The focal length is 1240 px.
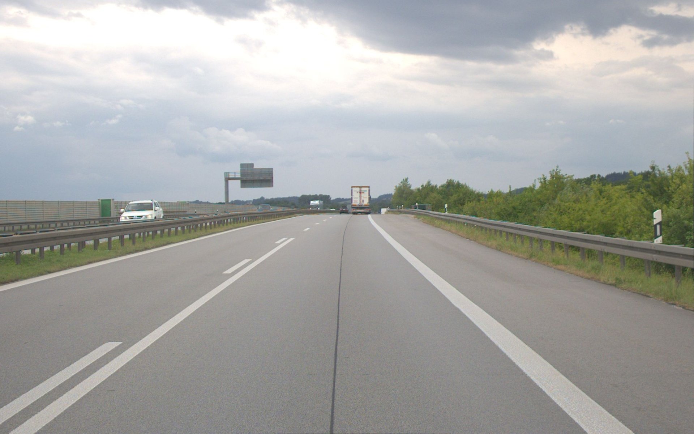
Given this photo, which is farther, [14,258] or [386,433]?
[14,258]

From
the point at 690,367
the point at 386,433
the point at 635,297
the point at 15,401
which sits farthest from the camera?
the point at 635,297

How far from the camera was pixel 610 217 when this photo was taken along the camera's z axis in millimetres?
41388

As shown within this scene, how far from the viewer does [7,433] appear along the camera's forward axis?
808cm

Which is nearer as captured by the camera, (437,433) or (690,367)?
(437,433)

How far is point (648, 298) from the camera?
18.7m

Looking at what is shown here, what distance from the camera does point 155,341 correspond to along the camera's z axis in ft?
42.9

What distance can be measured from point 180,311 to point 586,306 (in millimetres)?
5675

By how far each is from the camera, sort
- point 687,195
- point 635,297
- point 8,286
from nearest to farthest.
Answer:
point 635,297 → point 8,286 → point 687,195

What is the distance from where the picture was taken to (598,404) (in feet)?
30.5

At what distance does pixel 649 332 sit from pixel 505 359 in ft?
10.3

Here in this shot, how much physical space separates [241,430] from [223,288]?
1244cm

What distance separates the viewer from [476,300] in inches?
734

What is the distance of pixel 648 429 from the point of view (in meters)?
8.28

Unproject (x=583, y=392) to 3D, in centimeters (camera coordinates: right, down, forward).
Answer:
(189, 142, 983)

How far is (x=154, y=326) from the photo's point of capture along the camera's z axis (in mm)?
14489

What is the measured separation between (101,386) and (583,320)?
7.45 m

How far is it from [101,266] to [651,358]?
17071 millimetres

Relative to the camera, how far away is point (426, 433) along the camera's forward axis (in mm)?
8069

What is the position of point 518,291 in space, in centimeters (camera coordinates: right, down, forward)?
(282, 127, 2013)

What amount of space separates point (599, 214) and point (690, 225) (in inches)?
608

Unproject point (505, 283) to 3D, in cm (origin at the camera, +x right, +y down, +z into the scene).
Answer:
(291, 127, 2246)

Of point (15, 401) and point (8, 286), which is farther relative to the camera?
point (8, 286)
